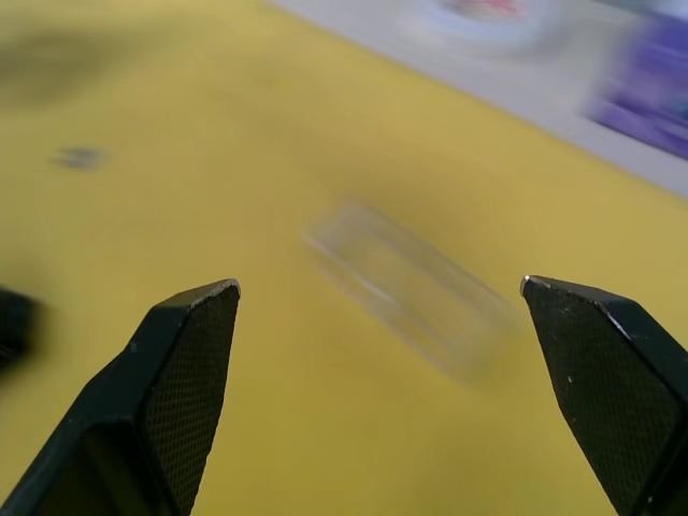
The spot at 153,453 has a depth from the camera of 6 centimetres.
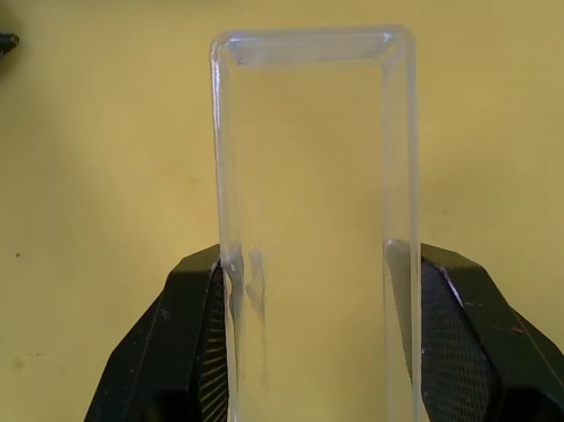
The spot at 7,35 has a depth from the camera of 19 centimetres.
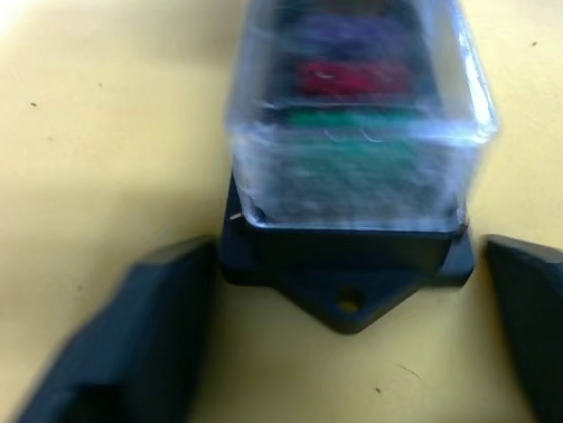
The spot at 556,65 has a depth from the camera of 15 centimetres.
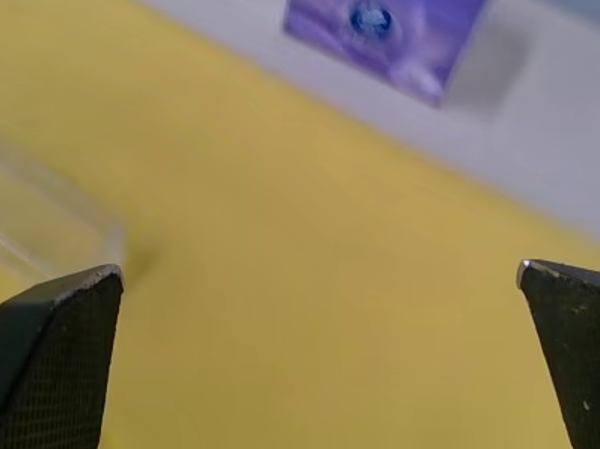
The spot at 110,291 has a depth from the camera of 10 centimetres.
